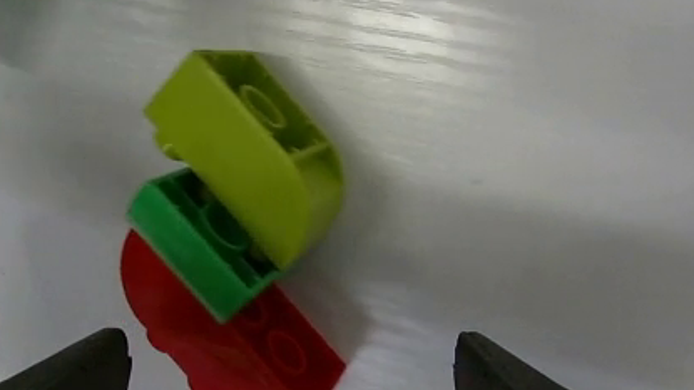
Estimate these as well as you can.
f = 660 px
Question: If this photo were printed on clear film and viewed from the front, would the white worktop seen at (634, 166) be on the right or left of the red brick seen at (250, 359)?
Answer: right

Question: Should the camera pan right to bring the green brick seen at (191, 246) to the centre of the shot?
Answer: no

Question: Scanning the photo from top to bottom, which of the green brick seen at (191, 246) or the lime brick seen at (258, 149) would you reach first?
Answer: the lime brick

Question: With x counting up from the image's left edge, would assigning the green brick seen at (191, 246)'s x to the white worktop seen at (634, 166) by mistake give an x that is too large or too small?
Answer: too small

